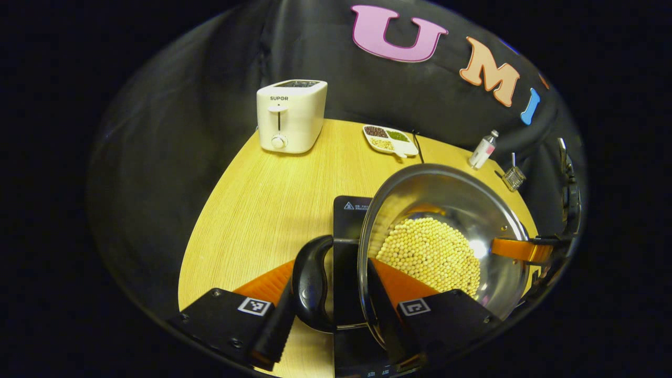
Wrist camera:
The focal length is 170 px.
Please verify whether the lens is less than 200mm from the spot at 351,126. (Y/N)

N

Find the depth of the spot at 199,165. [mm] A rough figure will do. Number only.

254

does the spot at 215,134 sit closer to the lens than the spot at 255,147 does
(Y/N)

Y

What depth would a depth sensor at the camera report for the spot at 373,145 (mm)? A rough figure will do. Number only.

411

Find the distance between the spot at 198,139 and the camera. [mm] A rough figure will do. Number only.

234

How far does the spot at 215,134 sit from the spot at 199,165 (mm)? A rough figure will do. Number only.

92

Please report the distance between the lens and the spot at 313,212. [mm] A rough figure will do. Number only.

265

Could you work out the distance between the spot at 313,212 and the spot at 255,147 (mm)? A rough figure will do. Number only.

243

